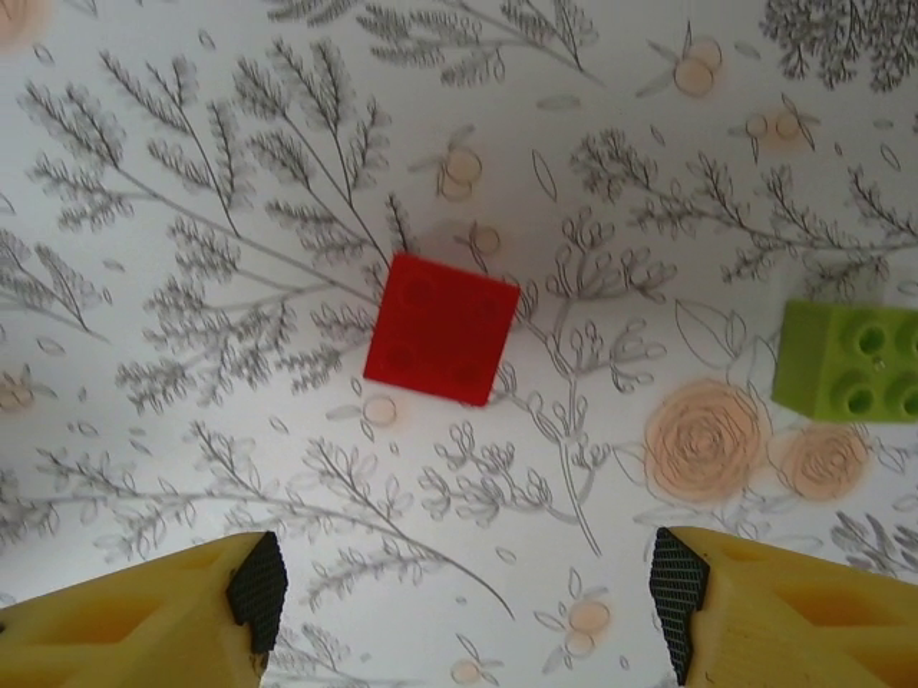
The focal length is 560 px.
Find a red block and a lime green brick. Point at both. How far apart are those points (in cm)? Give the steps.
Red block: at (445, 321), depth ≈ 13.4 cm
Lime green brick: at (846, 369), depth ≈ 14.7 cm
Difference in the image plane ≈ 10.7 cm
Depth difference = 14.7 - 13.4 = 1.3 cm
Straight-line distance = √(difference in the image plane² + depth difference²) = √(10.7² + 1.3²) = 10.8 cm
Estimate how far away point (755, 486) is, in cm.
17.3
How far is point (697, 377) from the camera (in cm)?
16.4
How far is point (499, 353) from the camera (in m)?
0.136
